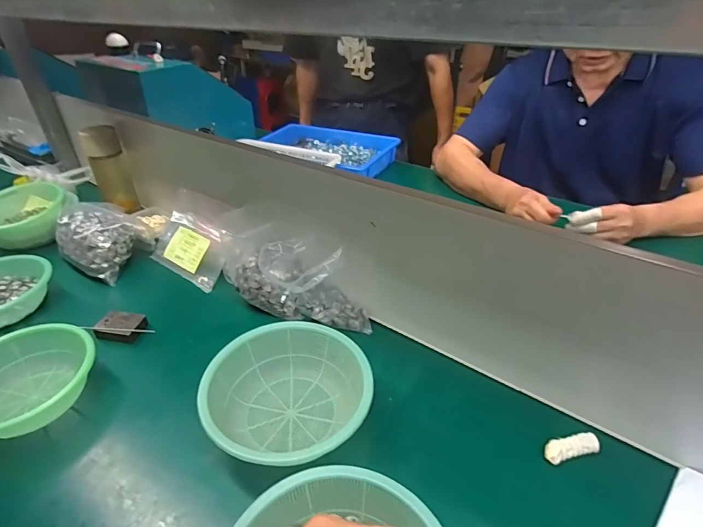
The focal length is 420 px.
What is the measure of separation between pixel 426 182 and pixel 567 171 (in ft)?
1.106

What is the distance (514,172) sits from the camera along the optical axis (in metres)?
1.080

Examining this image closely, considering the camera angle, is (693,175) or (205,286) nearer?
(205,286)

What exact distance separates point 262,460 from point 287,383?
15.2 centimetres

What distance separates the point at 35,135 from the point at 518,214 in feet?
4.731

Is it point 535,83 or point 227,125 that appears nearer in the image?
point 535,83

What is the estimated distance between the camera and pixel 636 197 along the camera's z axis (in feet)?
3.150

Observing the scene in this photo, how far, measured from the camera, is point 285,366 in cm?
54.9

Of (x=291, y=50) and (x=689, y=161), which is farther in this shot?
(x=291, y=50)

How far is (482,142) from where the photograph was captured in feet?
3.626

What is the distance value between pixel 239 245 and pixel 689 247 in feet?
2.799

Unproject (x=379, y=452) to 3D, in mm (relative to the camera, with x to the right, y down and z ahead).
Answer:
(31, 211, 469)

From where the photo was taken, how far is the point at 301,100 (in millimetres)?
1494

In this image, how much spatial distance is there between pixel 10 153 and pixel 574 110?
165.8cm

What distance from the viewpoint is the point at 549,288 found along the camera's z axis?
2.321 feet

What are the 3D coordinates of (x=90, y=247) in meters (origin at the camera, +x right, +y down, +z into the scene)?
(-0.468, -0.029, 0.728)

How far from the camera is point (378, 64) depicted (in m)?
1.162

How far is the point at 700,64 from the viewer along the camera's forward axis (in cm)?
83.1

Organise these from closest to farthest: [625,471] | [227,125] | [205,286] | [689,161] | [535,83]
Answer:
[625,471]
[205,286]
[689,161]
[535,83]
[227,125]

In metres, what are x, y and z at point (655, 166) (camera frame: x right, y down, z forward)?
(0.652, -0.209, 0.919)

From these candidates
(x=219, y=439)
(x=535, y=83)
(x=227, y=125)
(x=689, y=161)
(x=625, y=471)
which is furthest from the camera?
(x=227, y=125)

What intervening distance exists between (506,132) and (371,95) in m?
0.400

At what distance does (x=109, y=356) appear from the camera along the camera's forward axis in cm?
59.1
